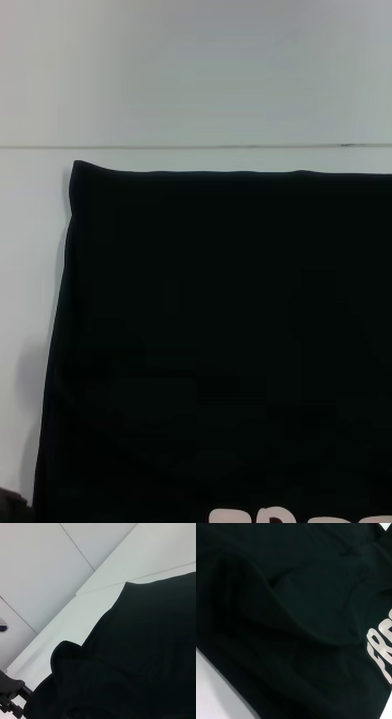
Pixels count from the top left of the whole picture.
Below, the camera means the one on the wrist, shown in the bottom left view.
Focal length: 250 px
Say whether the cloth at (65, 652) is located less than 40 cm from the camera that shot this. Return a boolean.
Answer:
False
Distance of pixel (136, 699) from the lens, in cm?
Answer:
Around 36.1 cm.
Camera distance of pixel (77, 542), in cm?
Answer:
I'd say 108.9 cm.
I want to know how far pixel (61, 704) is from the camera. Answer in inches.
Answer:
Around 17.9 in.
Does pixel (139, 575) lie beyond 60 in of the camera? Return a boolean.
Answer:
False
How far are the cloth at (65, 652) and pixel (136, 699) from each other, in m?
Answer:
Roughly 0.225 m in a straight line.
